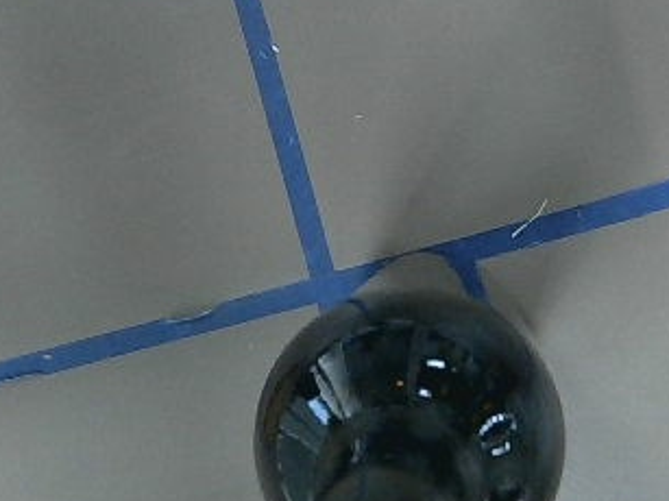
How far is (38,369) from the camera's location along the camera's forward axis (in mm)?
412

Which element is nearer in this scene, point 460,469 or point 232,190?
point 460,469

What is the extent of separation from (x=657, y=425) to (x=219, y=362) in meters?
0.169

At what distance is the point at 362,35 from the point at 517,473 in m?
0.208

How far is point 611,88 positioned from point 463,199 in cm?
6.7

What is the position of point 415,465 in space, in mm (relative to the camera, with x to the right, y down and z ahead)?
(13, 36, 167)

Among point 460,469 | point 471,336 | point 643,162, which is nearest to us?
point 460,469

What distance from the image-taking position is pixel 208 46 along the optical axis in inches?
15.29

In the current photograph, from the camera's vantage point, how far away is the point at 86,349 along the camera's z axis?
407 mm

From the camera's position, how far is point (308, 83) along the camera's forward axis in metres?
0.382

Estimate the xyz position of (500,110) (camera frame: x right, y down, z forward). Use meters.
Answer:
(0.061, -0.052, 0.369)

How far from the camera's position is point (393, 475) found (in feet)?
0.522

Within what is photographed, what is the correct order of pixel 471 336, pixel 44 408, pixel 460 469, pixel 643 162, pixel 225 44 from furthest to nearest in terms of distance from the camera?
1. pixel 44 408
2. pixel 225 44
3. pixel 643 162
4. pixel 471 336
5. pixel 460 469

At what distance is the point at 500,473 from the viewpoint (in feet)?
0.691

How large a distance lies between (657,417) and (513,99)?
12.9 centimetres

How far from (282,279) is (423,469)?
0.227 m

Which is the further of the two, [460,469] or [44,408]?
[44,408]

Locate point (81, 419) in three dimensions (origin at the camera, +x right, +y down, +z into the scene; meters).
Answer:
(-0.102, 0.068, 0.410)

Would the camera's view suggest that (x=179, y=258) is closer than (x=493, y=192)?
No

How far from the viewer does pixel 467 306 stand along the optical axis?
0.227 meters

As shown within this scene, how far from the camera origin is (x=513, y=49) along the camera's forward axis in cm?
36.7

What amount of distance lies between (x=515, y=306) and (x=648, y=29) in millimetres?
110

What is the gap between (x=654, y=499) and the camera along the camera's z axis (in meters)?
0.368
